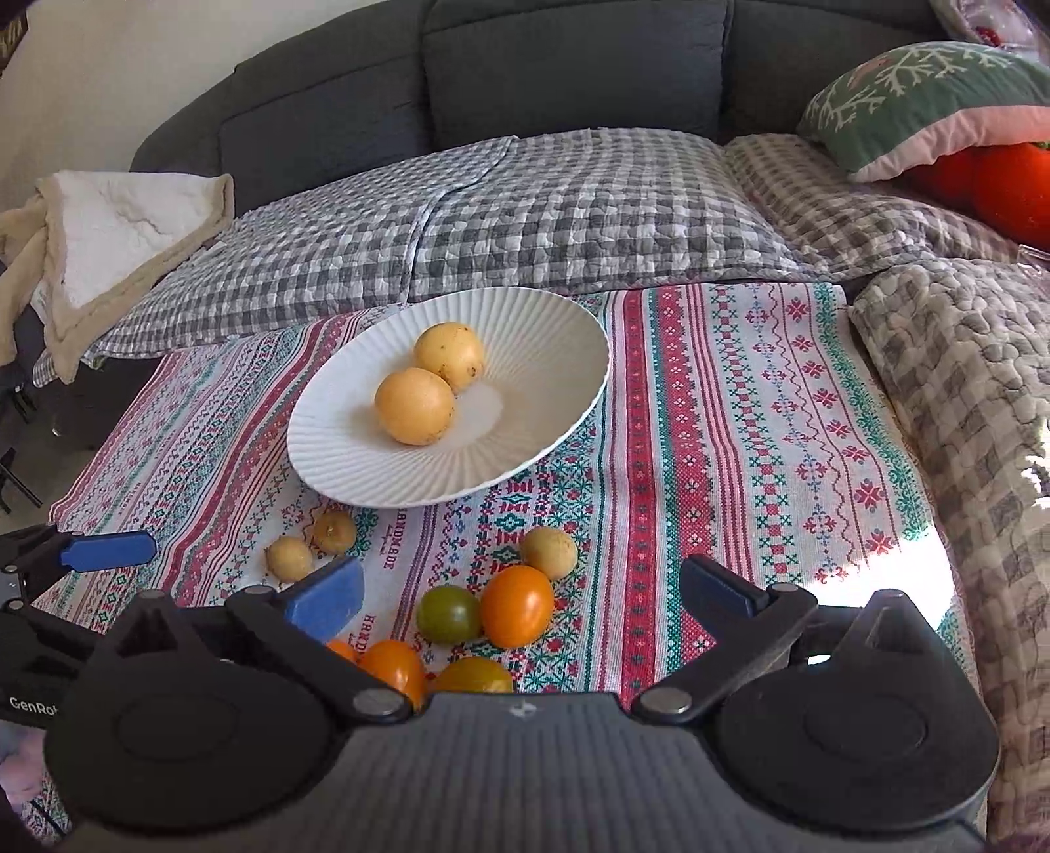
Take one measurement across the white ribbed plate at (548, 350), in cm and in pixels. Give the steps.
Real size: about 20.7 cm
Edges: (289, 455), (606, 338)
Size in pixels = sqrt((606 - 289)^2 + (455 - 338)^2) = 338 px
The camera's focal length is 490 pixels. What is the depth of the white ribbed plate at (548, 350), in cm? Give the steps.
Depth = focal length * real size / size in pixels = 490 * 20.7 / 338 = 30.0 cm
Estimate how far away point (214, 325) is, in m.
0.526
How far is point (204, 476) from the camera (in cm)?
34.5
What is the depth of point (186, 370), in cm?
51.3
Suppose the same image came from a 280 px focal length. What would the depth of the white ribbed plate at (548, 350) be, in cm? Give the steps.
Depth = focal length * real size / size in pixels = 280 * 20.7 / 338 = 17.1 cm
